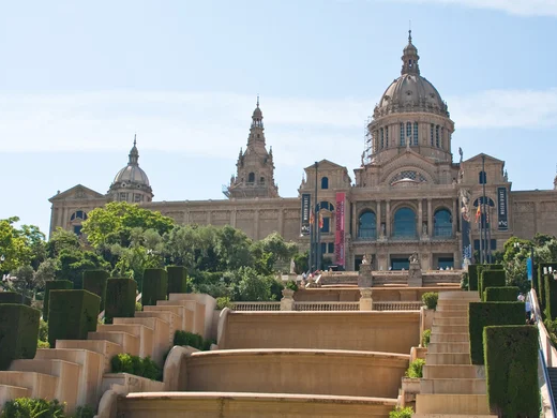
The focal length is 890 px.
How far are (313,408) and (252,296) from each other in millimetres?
22072

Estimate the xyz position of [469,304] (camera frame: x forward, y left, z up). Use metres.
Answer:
(28.12, -6.02, -3.02)

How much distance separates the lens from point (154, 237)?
6854cm

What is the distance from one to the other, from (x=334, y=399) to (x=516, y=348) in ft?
18.4

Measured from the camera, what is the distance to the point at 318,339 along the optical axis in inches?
1416

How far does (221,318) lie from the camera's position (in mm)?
37494

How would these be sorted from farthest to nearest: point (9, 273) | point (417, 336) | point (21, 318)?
point (9, 273) → point (417, 336) → point (21, 318)

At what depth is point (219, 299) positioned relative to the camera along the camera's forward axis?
4002 centimetres

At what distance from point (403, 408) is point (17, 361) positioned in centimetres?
1208

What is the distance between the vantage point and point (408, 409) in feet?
84.3

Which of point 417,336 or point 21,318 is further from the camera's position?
point 417,336

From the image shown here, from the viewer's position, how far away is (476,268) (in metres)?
41.5

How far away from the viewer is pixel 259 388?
3119 cm

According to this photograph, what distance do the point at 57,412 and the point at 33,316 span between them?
156 inches

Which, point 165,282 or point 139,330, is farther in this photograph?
point 165,282

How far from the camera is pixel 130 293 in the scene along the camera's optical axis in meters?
35.0

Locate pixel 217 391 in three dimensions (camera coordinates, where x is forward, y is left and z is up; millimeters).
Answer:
(31604, 2144, -6472)

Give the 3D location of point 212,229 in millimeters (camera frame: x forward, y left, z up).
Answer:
(65364, 4828, -1532)

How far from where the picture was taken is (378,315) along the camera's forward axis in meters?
35.5

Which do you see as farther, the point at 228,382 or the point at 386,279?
the point at 386,279

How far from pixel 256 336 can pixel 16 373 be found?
41.1 ft

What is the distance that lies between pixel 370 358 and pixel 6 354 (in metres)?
12.0

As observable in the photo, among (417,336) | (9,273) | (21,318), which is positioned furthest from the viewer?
(9,273)
